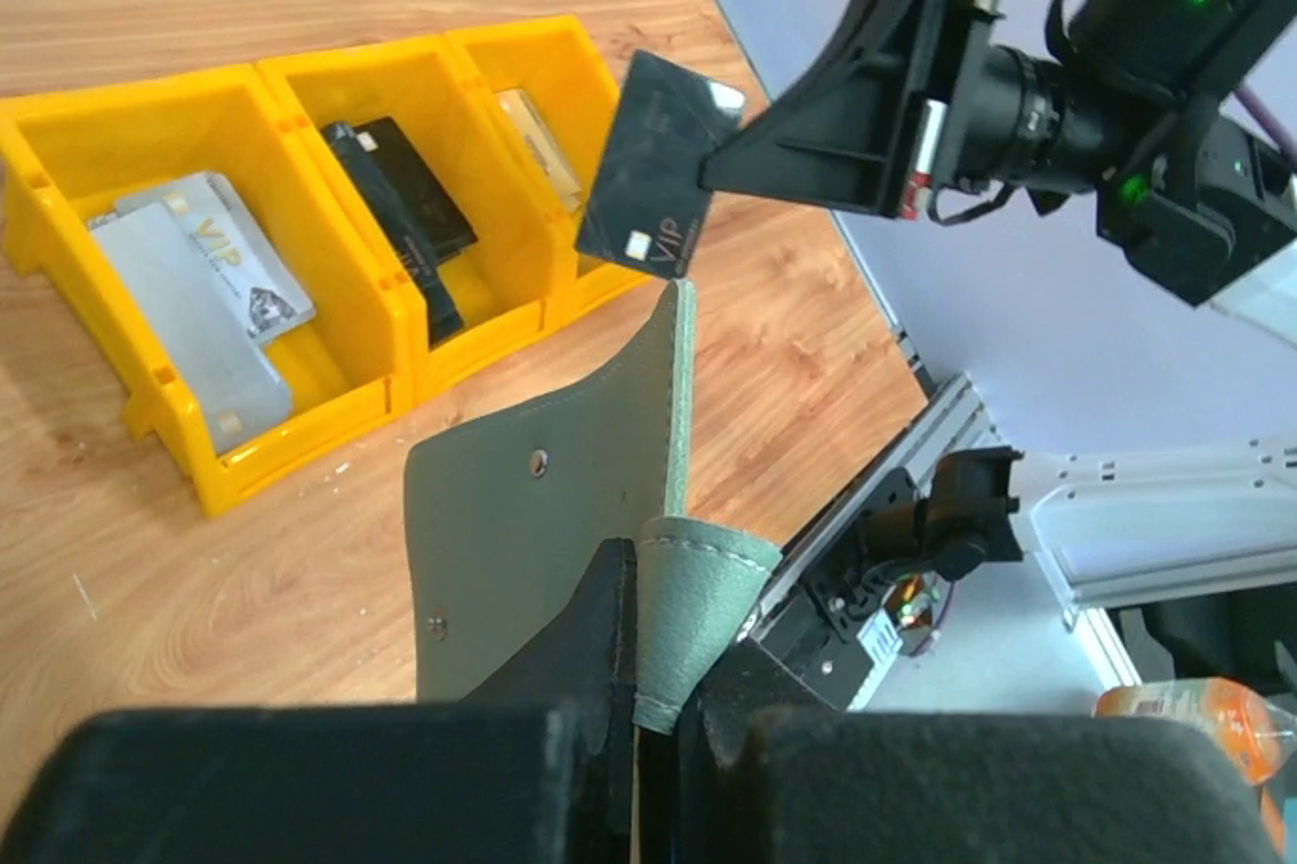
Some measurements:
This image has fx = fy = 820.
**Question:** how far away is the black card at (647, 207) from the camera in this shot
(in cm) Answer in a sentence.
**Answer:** The estimated depth of the black card at (647, 207) from the camera is 34 cm.

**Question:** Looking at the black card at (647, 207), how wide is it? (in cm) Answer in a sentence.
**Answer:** The width of the black card at (647, 207) is 4 cm.

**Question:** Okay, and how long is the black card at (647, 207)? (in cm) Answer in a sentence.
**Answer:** Based on the photo, the length of the black card at (647, 207) is estimated at 8 cm.

